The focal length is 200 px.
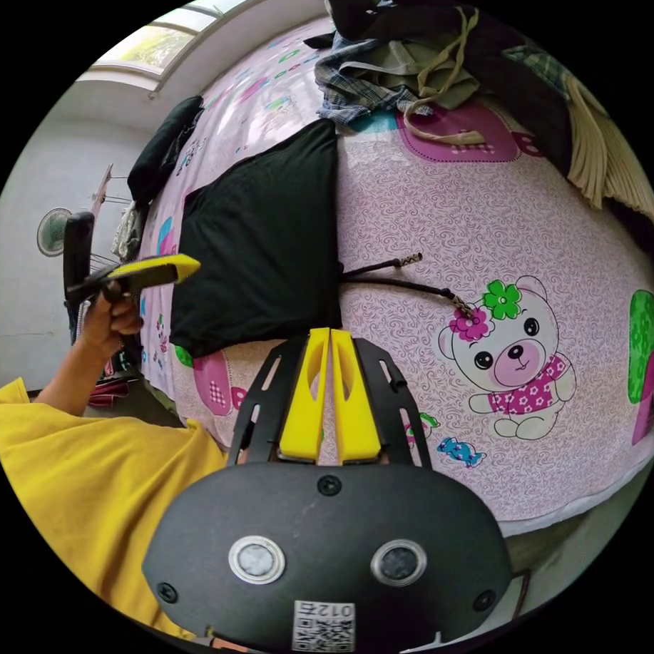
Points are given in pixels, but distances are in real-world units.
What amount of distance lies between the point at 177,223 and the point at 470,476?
2.356 feet

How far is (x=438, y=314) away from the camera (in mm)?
144

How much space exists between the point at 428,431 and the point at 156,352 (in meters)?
0.669

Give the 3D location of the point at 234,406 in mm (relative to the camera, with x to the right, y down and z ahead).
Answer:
(-134, 115, 258)

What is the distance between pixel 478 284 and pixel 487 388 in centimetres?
8.2

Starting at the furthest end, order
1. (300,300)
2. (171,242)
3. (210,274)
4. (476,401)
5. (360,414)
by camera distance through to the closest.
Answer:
(171,242) → (210,274) → (300,300) → (476,401) → (360,414)

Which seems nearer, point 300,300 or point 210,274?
point 300,300

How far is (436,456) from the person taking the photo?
13.7cm

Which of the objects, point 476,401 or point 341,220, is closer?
point 476,401

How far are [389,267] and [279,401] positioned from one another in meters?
0.140

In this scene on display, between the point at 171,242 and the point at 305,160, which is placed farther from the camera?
the point at 171,242

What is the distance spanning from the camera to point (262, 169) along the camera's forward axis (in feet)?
0.649

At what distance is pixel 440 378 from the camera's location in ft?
0.462

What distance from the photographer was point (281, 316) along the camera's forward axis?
0.635 ft

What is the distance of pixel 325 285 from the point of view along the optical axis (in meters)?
0.170

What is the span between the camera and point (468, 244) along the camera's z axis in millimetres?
129

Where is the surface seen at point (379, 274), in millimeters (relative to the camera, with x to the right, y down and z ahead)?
(46, -46, 166)

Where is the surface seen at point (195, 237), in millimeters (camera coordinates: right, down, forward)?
(-226, -154, 277)

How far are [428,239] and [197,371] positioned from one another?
392 mm

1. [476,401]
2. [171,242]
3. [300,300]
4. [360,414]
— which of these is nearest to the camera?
[360,414]

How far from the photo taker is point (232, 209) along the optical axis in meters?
0.225

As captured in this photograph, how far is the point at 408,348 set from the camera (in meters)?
0.155

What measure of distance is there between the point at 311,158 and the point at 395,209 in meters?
0.104
